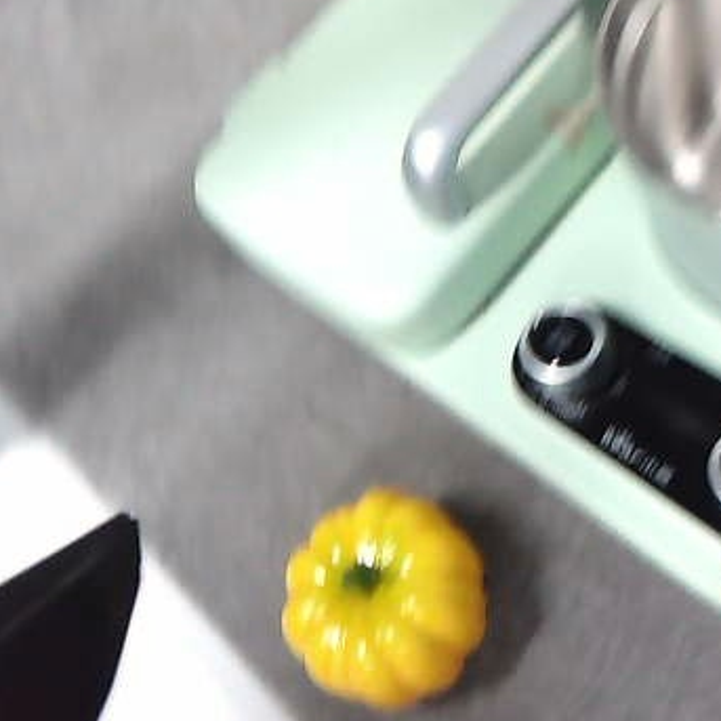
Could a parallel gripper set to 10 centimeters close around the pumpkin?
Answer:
yep
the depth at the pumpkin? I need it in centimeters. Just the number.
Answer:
35.9
